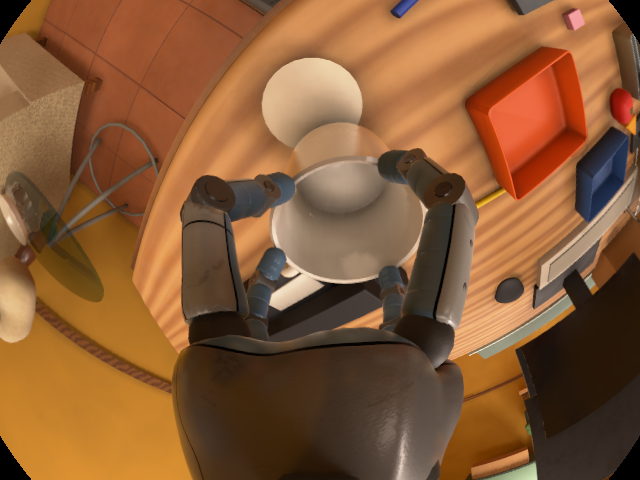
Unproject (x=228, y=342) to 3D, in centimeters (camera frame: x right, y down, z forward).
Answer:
(-1.8, 2.0, 3.8)

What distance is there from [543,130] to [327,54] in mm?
312

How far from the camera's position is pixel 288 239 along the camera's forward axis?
16.1 centimetres

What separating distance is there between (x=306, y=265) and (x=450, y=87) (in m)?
0.237

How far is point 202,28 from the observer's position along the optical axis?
541 mm

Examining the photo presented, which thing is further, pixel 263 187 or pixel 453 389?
pixel 263 187

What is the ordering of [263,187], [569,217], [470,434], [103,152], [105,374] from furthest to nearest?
[470,434]
[103,152]
[105,374]
[569,217]
[263,187]

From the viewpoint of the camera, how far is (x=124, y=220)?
1.152 m

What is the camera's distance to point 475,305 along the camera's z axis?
0.471 meters

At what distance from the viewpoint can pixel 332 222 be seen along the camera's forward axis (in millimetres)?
217

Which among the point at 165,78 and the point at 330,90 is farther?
the point at 165,78

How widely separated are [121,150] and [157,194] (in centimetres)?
114.5

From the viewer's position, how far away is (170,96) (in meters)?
0.725

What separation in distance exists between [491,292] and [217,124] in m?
0.637

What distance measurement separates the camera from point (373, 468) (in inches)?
0.77

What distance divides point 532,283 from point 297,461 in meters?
0.739

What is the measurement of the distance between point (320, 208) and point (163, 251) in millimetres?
305

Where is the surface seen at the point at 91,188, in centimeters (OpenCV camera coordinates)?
(-160.9, -36.3, 97.8)

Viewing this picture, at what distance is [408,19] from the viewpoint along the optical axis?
0.432 feet

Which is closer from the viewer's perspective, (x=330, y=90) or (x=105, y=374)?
(x=330, y=90)

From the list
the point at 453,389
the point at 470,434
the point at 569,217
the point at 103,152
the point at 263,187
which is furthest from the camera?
the point at 470,434

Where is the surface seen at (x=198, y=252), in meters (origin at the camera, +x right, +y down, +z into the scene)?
(-0.030, 0.003, 0.051)

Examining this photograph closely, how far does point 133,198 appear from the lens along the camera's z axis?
3.510 ft
